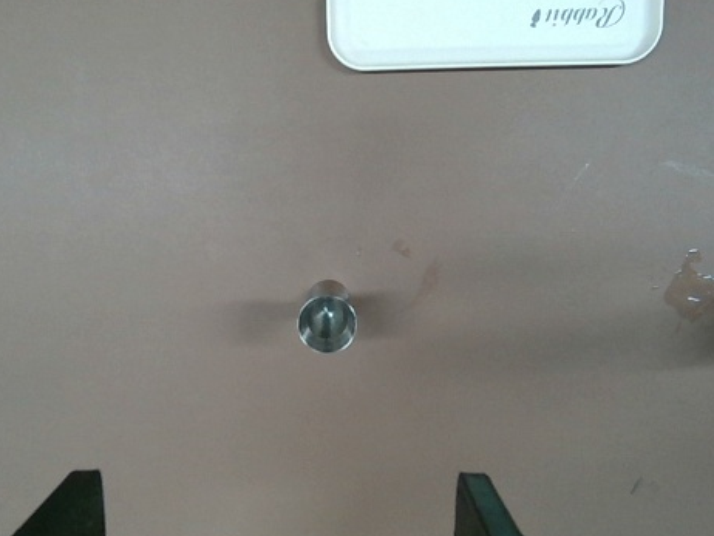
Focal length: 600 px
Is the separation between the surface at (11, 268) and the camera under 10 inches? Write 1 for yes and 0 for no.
0
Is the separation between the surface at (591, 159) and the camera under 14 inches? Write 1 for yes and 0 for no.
0
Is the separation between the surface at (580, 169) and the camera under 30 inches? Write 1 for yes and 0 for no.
1
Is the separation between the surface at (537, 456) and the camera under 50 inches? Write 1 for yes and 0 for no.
1
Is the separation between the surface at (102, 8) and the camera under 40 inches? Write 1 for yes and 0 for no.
1
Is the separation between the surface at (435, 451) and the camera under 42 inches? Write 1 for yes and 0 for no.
1
